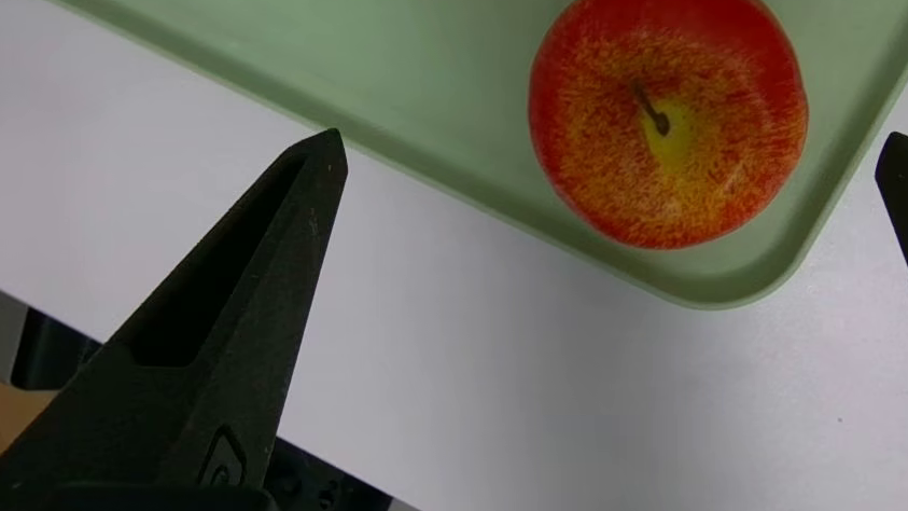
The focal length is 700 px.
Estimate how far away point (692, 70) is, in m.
0.170
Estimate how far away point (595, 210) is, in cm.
18.6
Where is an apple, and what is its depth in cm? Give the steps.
Position in the image: (665, 81)
Opposite edges: (534, 149), (797, 61)
Size in pixels = √((797 − 534)² + (149 − 61)²) = 277 px
Real size ≈ 7.0 cm
Depth = focal length × real size ÷ size in pixels = 700 × 7.0 ÷ 277 = 17.7 cm
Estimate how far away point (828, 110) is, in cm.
23.3
